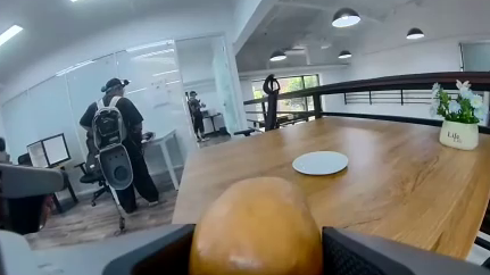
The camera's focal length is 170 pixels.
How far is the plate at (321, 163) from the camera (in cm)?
46.8
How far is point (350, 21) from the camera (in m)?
2.361
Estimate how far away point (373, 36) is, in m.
4.808
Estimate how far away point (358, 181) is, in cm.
35.2
